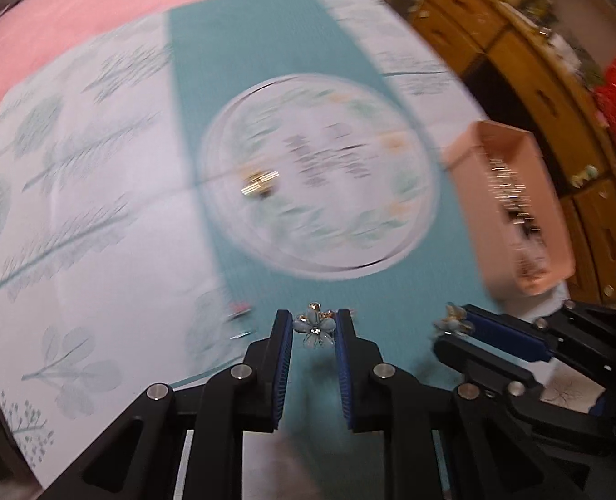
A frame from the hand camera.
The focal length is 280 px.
farther object (the surface at (165,320) | the surface at (206,44)) ... the surface at (206,44)
range to the surface at (266,194) ... 20.5 cm
farther of the surface at (409,95) and the surface at (240,298) ... the surface at (409,95)
